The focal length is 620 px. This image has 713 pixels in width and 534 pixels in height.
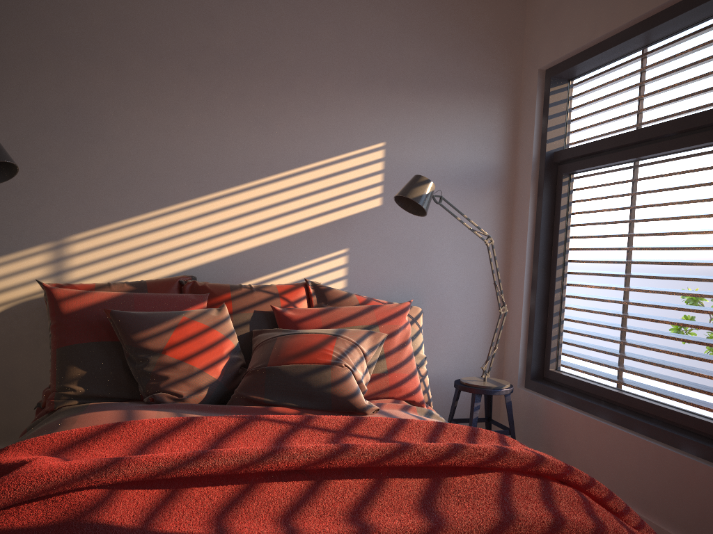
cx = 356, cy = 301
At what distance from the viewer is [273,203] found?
353 centimetres

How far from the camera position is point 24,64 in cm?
315

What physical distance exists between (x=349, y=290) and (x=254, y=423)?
1.83 meters

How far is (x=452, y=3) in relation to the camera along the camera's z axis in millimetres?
3724

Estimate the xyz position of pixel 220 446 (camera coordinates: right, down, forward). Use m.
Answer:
(-0.40, 0.43, 1.81)

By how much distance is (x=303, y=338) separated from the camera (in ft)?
9.04

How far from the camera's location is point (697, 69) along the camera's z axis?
9.04 feet

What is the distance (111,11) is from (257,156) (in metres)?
1.04

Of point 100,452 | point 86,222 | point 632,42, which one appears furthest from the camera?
point 86,222

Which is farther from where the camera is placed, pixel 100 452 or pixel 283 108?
pixel 283 108

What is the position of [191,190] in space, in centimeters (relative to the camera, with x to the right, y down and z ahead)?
(-91, -61, 341)

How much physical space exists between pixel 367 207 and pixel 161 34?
1463 mm

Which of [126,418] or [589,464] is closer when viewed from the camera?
[126,418]

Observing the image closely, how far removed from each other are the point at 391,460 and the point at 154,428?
2.39 feet

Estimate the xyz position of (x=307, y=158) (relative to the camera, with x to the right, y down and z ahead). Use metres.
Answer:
(-0.28, -0.83, 3.56)

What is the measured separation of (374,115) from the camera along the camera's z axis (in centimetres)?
365

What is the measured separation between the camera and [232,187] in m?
3.47

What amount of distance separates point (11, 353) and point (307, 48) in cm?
232

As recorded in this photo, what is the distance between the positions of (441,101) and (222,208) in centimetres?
148

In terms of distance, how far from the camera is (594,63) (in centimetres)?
338

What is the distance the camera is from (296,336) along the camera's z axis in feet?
9.16

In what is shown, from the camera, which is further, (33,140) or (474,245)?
(474,245)

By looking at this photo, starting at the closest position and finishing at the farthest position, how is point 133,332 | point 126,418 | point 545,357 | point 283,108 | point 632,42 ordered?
point 126,418, point 133,332, point 632,42, point 283,108, point 545,357
